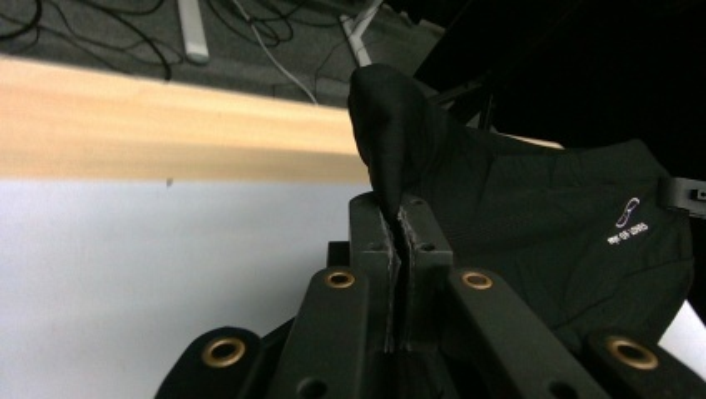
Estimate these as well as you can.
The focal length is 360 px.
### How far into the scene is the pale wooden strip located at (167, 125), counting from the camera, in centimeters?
24.8 cm.

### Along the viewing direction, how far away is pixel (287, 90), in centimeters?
132.4 cm.

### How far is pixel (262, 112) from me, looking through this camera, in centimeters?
29.7 cm.

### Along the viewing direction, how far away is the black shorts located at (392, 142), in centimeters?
11.7 cm.

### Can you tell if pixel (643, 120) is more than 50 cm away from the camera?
Yes.

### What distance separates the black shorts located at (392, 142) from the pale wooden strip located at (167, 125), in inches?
7.6 in.

